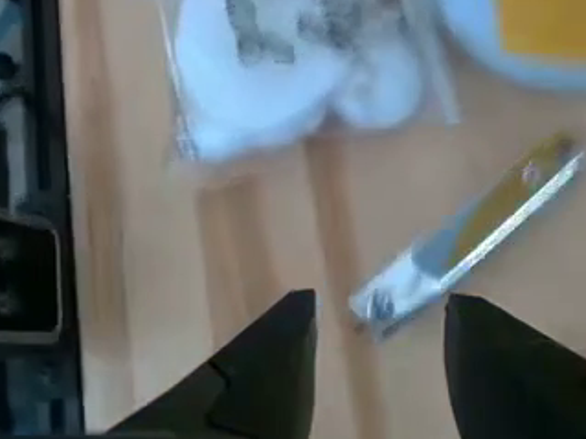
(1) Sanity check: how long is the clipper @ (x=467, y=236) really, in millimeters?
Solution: 81 millimeters
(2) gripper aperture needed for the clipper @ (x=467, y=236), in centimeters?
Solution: 1.5 centimeters
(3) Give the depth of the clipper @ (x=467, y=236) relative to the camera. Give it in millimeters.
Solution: 174 millimeters
